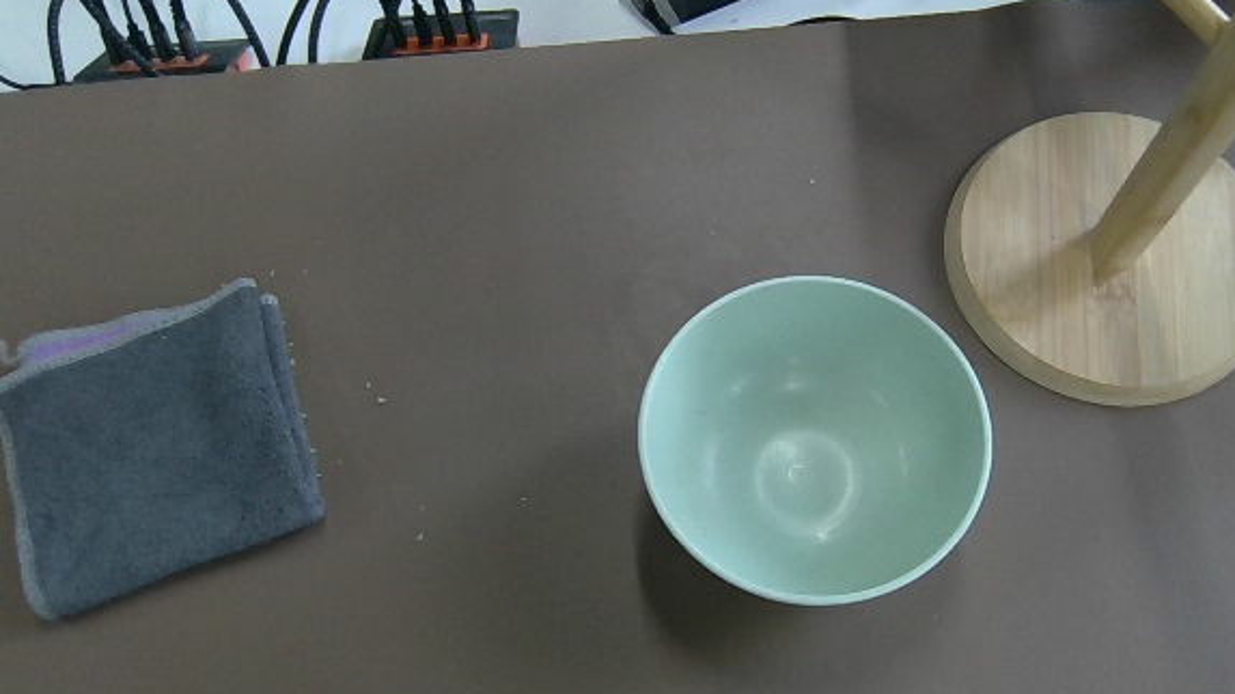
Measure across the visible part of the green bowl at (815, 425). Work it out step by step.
True size: about 13.3 cm
Opposite edges: (639, 440), (990, 440)
Size in pixels = 990 - 639 = 351 px
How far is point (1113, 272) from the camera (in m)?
0.447
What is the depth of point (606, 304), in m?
0.461
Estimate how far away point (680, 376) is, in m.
0.395
